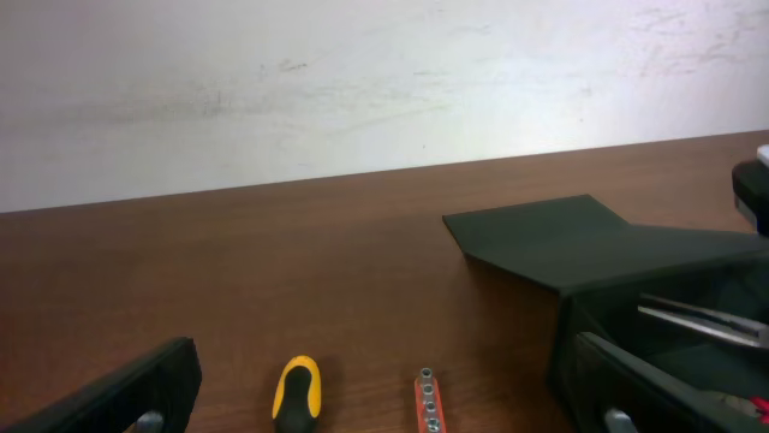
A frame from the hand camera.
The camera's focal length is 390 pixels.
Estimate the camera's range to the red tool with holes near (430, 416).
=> The distance from the camera to the red tool with holes near (430, 416) is 0.24 m.
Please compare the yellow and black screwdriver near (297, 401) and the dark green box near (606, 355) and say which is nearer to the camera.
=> For the yellow and black screwdriver near (297, 401) versus the dark green box near (606, 355), closer to the camera is the dark green box.
